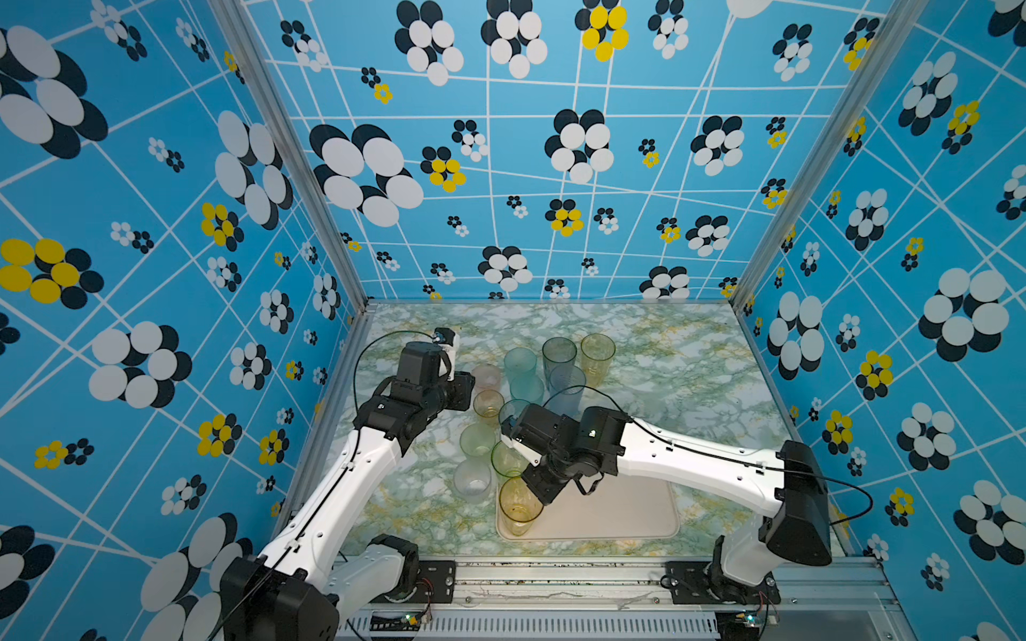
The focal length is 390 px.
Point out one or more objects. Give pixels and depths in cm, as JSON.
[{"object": "grey tall glass", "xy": [565, 350], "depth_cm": 94.7}]
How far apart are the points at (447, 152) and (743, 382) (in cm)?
94.7
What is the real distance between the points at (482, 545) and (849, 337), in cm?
89.2
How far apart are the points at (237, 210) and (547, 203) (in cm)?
67.0
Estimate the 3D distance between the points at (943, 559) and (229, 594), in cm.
103.1
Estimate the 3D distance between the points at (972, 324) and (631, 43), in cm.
74.9
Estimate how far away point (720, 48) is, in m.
0.765
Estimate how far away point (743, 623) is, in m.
0.711
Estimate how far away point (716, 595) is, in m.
0.725
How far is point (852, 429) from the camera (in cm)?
84.3
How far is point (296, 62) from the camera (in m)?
0.772
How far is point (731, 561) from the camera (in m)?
0.608
